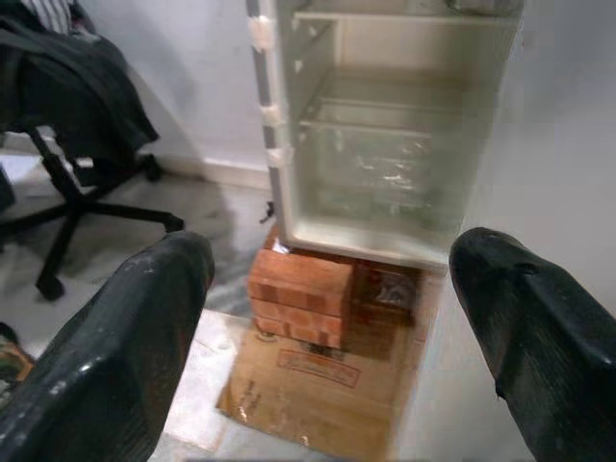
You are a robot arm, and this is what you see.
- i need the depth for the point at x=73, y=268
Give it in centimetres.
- Estimated at 111.8 cm.
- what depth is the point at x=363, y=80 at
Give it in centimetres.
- Around 87.5 cm.
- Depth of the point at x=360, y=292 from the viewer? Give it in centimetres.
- 94.4 cm from the camera.
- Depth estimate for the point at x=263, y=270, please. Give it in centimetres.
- Maybe 82.6 cm.
